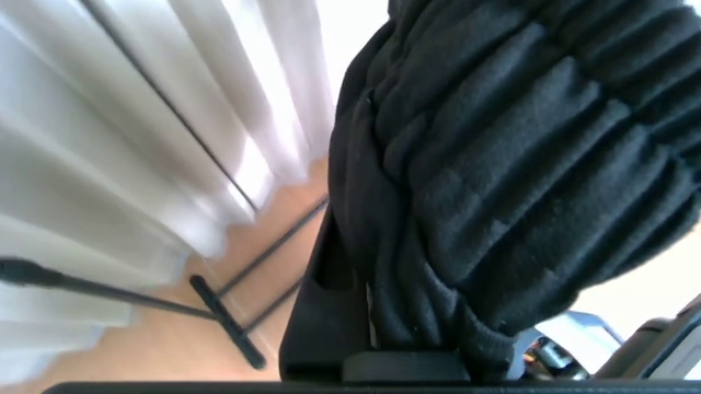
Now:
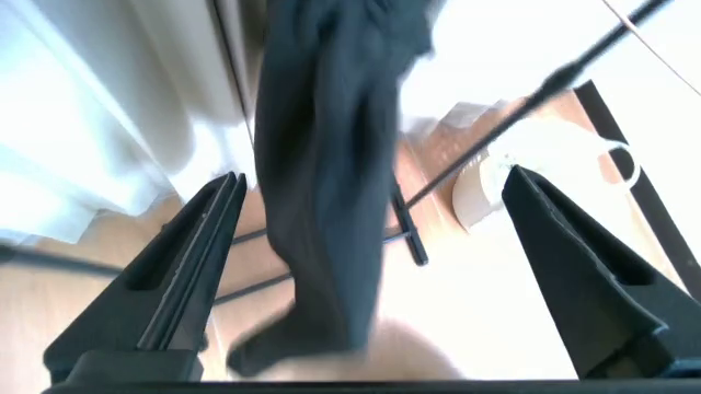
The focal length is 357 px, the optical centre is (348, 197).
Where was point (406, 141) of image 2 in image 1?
hidden
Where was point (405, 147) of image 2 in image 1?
hidden
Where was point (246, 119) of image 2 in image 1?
[211, 152]
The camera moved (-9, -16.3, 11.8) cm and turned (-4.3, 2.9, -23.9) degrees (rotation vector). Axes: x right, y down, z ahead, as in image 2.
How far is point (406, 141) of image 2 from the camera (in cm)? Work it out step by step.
In image 1: hidden, so can't triangulate
Estimated depth ≈ 141.3 cm
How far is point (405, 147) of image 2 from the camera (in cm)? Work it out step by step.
In image 1: hidden, so can't triangulate
Estimated depth ≈ 140.6 cm
